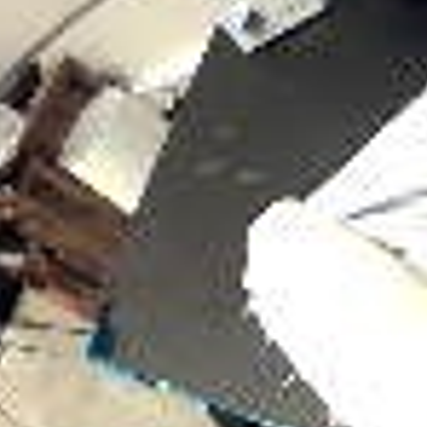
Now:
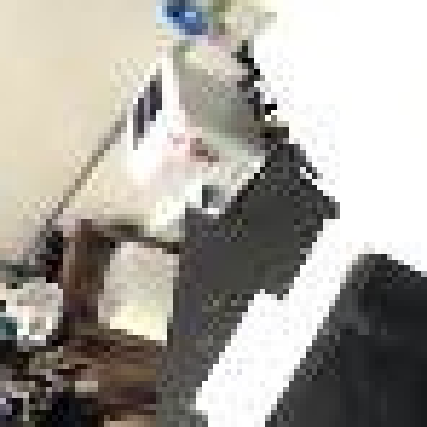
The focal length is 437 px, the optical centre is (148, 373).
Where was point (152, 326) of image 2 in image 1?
[120, 189]
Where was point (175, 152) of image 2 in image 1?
out of view
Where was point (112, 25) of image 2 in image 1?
out of view
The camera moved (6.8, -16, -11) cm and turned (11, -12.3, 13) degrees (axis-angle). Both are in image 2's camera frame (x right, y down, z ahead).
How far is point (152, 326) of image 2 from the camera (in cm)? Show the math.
Match in image 1: (120, 189)
Lens distortion: too large to triangulate
Depth ≈ 139.7 cm
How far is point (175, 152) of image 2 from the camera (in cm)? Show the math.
Match in image 1: out of view, so can't triangulate
Depth ≈ 64.7 cm
